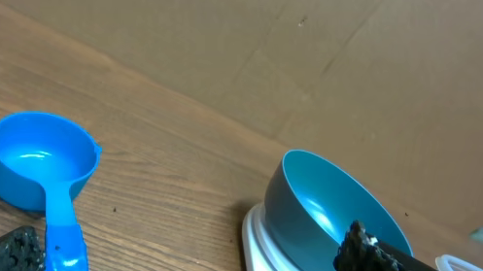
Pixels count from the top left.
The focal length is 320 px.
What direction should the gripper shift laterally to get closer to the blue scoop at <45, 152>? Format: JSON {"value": "left"}
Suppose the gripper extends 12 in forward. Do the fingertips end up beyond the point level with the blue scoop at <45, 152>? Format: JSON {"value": true}
